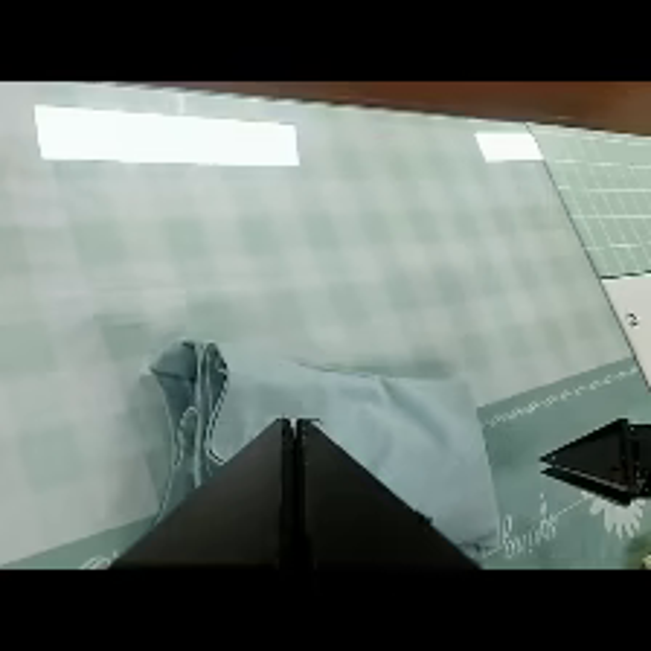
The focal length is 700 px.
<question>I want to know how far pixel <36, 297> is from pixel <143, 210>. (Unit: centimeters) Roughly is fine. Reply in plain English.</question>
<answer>My estimate is 12 centimetres.</answer>
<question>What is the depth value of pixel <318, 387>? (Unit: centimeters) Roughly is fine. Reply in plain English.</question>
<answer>Its depth is about 60 centimetres.</answer>
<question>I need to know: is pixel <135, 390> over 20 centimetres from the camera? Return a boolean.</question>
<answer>true</answer>
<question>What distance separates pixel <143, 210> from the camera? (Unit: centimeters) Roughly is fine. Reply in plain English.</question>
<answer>Close to 57 centimetres.</answer>
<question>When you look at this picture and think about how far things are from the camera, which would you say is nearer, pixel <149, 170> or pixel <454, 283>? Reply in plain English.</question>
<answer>Pixel <149, 170>.</answer>
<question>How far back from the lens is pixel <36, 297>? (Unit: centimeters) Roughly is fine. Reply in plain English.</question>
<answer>Estimated at 49 centimetres.</answer>
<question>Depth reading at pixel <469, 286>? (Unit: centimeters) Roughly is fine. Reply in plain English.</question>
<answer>The camera is 78 centimetres from pixel <469, 286>.</answer>
